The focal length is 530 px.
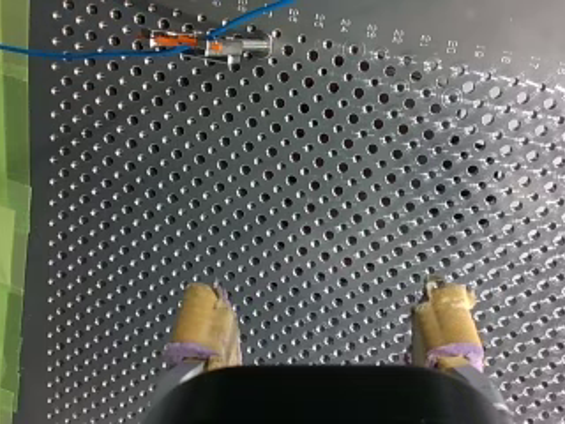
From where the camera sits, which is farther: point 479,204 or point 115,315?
point 115,315

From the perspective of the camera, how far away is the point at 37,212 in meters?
0.506

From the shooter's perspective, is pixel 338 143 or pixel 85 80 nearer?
pixel 338 143

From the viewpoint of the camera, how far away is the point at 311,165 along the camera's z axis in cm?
43.6

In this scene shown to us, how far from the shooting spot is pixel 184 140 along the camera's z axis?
454mm

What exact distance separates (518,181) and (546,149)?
31 mm

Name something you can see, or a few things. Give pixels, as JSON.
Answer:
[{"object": "small metal-and-orange fitting", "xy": [218, 39]}]

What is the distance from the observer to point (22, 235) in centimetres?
51.7

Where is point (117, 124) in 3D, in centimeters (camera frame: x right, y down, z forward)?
(-13.8, -7.3, 46.2)

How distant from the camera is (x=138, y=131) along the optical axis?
460mm

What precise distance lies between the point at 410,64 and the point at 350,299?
0.664 feet

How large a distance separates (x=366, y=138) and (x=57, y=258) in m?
0.311

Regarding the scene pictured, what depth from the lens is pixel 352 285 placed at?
1.505ft

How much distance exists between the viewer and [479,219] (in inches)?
16.45

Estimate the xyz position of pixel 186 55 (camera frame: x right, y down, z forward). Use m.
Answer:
(-0.074, -0.121, 0.422)

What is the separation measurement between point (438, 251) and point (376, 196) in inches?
2.74

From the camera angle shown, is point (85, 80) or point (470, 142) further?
point (85, 80)

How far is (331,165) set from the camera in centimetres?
43.2
